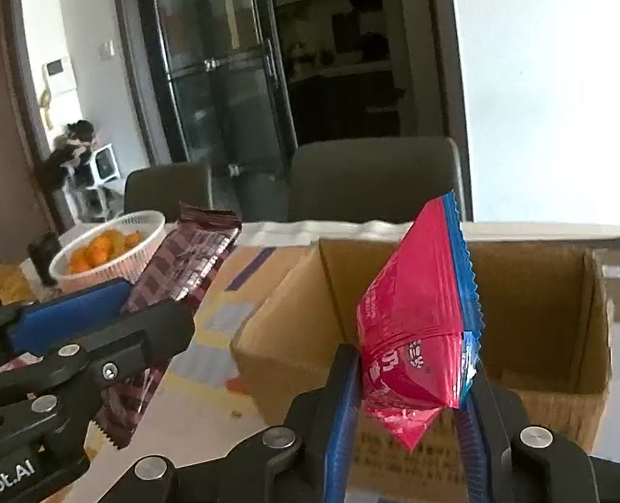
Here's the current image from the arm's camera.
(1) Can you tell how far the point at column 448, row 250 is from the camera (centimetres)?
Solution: 10.2 centimetres
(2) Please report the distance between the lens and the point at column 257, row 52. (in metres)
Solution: 1.654 metres
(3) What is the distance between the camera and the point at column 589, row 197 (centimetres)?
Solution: 120.9 centimetres
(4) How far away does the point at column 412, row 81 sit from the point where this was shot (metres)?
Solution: 1.525 metres
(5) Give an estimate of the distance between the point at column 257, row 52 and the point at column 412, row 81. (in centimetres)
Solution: 65.0 centimetres
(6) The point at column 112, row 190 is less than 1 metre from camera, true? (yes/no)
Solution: no
